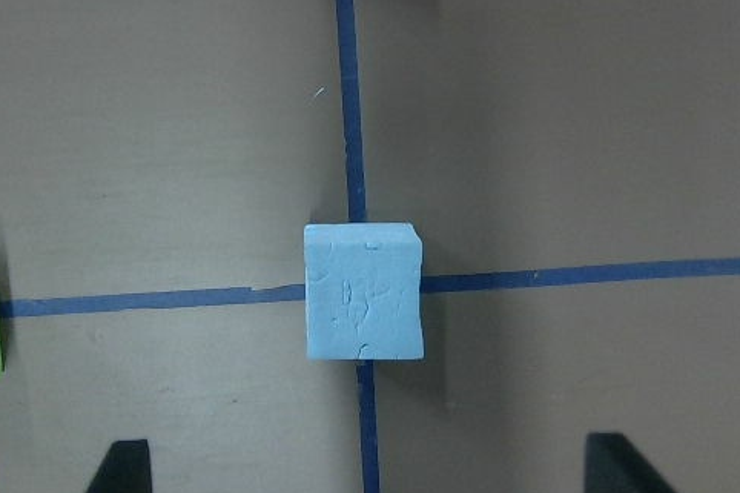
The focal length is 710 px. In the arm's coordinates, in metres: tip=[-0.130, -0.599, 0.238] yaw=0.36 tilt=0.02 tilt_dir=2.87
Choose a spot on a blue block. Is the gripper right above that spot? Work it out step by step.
Blue block: pixel (363, 266)
Spot straight below the gripper: (343, 272)
Error right in the picture ≈ 0.010 m
Error up in the picture ≈ 0.003 m
Picture right, in the arm's axes = (cos(yaw), sin(yaw)) = (cos(0.36), sin(0.36)) = (0.936, 0.352)
Picture up, in the arm's axes = (-sin(yaw), cos(yaw)) = (-0.352, 0.936)
Move = error right × picture right + error up × picture up = 0.010 × (0.936, 0.352) + 0.003 × (-0.352, 0.936) = (0.008, 0.006) m
Target = tip + move = (-0.130, -0.599) + (0.008, 0.006) = (-0.122, -0.593) m
Distance to move = √(0.008² + 0.006²) = 0.010 m
Lined up (within 0.02 m)? 0.010 < 0.02, so yes
